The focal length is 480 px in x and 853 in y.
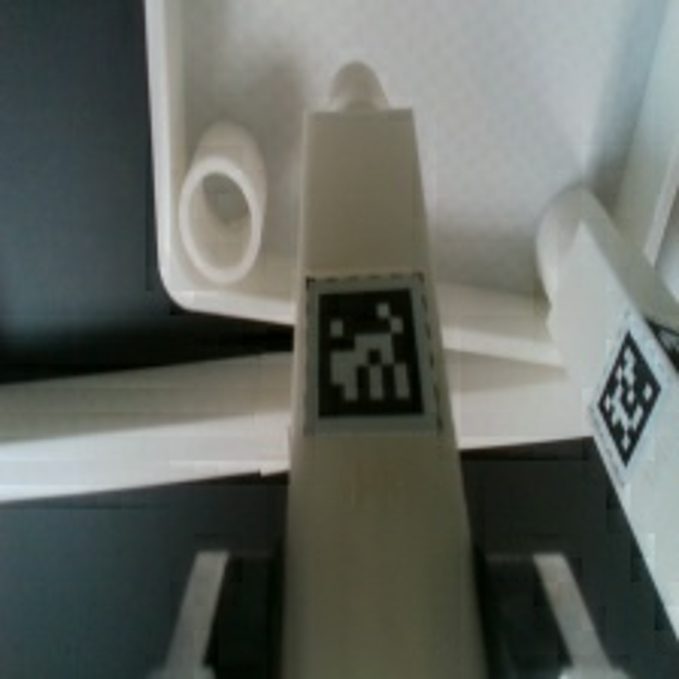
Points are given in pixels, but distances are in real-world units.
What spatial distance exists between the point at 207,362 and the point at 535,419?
0.550 feet

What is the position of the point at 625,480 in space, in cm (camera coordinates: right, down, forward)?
(9.7, 2.8, 16.5)

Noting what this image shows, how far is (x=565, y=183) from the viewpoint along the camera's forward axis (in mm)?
227

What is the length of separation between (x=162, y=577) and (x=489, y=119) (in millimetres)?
242

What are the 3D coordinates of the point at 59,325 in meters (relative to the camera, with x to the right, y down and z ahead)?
(-0.144, -0.002, 0.243)

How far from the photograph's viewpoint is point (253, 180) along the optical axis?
19.8 cm

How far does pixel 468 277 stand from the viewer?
24.0cm

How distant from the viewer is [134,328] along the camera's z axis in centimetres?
24.5

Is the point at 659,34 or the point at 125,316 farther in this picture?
the point at 125,316

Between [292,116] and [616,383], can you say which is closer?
[616,383]

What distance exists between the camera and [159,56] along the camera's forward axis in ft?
0.59

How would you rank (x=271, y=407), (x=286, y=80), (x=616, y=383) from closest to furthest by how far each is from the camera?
1. (x=616, y=383)
2. (x=286, y=80)
3. (x=271, y=407)

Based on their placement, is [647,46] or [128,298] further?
[128,298]

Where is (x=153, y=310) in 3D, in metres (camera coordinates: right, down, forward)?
(-0.097, -0.007, 0.243)

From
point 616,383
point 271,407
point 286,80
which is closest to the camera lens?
point 616,383

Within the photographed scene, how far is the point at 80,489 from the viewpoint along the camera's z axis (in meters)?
0.24

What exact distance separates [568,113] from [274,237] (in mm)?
138

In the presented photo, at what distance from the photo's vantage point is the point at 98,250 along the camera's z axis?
23.2 centimetres

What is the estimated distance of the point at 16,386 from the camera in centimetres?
25.1

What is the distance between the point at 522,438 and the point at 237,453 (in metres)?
0.14

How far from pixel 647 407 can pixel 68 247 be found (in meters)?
0.25

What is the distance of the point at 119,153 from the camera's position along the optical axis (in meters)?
0.22
